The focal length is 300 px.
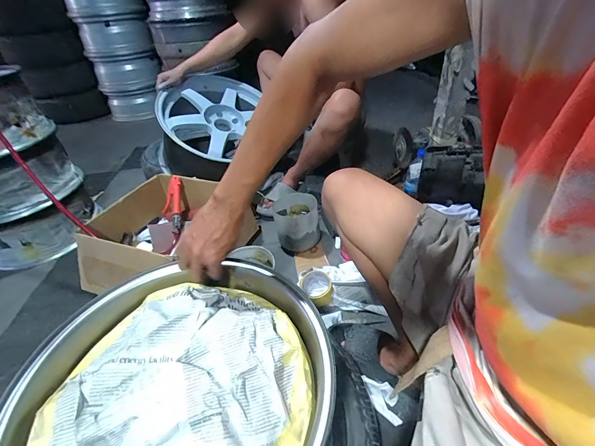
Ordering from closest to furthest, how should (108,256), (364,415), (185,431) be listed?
(185,431) < (364,415) < (108,256)

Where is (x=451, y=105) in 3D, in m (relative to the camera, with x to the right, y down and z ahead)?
(0.388, -0.297, 0.754)

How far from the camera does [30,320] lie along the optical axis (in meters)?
0.828

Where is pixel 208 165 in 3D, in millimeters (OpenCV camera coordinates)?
(-360, -231, 1199)

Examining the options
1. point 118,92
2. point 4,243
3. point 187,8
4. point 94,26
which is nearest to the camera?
point 4,243

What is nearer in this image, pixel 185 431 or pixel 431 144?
pixel 185 431

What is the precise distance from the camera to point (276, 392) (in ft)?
1.223

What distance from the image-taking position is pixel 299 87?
1.180 ft

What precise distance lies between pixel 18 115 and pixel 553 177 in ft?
4.183

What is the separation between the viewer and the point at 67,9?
79.87 inches

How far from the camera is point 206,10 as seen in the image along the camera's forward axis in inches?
69.54

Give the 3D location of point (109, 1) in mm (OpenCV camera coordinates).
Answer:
(-1266, -1497, 2009)

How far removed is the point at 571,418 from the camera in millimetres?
202

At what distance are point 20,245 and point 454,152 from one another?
1.408 meters

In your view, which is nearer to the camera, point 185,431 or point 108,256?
point 185,431

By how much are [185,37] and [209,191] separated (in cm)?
136.8

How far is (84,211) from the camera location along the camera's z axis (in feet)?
3.815

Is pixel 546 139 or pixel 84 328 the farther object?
pixel 84 328

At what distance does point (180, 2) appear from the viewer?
5.718 ft

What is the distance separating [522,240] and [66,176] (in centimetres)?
133.2

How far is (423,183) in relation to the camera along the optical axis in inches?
33.76

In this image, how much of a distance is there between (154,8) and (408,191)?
1911mm

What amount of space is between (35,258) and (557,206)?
1.401 meters
